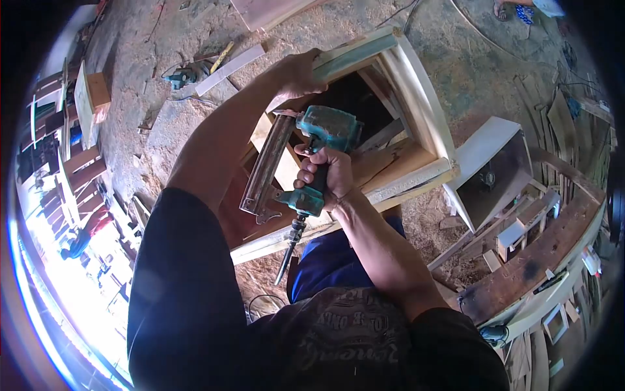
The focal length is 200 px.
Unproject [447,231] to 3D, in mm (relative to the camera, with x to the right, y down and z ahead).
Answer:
(905, 240, 1191)

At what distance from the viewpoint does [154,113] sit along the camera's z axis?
1.182 metres

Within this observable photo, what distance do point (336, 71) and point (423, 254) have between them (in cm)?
140.1

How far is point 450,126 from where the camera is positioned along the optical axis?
0.926 metres

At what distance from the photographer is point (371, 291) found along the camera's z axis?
0.338 m

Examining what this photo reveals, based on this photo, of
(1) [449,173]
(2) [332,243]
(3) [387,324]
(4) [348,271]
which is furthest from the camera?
(2) [332,243]

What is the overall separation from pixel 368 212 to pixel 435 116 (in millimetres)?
230

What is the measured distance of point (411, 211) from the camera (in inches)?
46.94

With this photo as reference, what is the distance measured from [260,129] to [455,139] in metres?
1.113

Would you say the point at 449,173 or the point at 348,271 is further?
the point at 348,271

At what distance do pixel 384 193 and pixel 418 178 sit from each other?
80mm

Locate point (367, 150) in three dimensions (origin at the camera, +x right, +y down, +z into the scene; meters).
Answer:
(0.178, -0.179, 0.721)

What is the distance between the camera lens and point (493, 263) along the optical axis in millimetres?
723

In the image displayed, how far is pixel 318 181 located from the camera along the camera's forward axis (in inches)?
13.29

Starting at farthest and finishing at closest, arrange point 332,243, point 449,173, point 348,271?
point 332,243 > point 348,271 > point 449,173

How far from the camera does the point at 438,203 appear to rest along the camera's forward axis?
112.0cm

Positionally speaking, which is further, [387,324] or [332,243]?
[332,243]

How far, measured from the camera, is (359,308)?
27.6 centimetres

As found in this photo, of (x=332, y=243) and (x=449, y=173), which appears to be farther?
(x=332, y=243)

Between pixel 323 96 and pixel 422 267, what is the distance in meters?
1.166

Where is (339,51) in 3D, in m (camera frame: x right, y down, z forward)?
(0.036, -0.264, 0.288)

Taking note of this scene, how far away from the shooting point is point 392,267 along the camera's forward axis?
0.301 meters

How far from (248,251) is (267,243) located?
7.6cm
